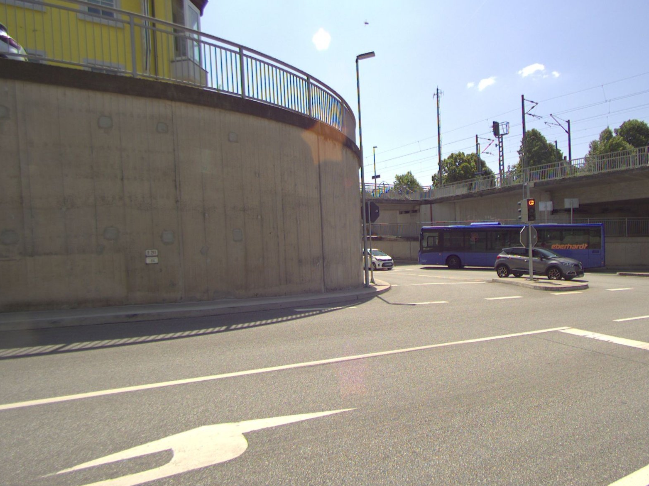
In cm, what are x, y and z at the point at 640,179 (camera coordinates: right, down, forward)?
(2150, -413, 2632)

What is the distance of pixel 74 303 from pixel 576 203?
35.3m

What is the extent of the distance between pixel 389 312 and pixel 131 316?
4.85 m

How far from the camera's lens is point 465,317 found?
309 inches

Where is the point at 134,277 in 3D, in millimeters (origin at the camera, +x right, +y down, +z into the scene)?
(-3880, 681, 8700)

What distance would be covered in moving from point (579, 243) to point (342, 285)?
19124 millimetres

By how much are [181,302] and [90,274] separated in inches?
69.2

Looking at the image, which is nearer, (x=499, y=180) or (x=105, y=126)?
(x=105, y=126)

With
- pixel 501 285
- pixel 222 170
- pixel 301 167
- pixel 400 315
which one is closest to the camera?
pixel 400 315

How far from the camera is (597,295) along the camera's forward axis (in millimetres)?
11342

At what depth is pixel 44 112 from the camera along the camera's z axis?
7997mm

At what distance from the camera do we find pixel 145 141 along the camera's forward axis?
8.81 metres

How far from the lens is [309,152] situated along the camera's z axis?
11966 mm

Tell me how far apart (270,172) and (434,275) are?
12104 mm

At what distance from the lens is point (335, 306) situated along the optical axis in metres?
9.00

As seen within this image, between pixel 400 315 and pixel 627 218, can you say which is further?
pixel 627 218

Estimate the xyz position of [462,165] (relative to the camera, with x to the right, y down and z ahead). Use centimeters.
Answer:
(2498, -1352, 7214)

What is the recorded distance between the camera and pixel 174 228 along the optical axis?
9082 mm

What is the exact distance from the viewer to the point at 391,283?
1655cm

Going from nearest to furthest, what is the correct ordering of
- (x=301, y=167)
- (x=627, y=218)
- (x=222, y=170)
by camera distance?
(x=222, y=170)
(x=301, y=167)
(x=627, y=218)

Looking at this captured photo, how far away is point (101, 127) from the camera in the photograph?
27.8ft

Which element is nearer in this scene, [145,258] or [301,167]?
[145,258]

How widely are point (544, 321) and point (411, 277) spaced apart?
12024 mm
